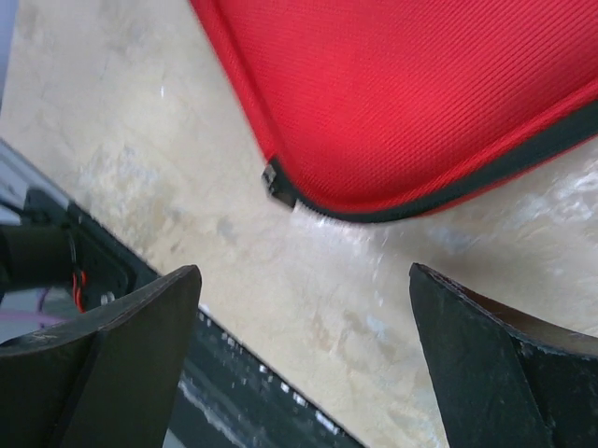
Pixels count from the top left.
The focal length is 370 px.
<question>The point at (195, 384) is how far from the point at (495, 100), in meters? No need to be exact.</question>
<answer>0.29m</answer>
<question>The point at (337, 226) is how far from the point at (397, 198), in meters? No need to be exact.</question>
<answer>0.07m</answer>
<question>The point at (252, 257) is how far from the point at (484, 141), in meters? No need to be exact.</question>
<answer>0.17m</answer>
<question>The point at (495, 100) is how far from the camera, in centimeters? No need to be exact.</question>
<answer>14cm</answer>
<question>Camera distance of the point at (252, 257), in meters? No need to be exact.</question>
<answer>0.27m</answer>
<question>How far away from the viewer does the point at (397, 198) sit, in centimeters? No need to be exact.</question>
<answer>16cm</answer>
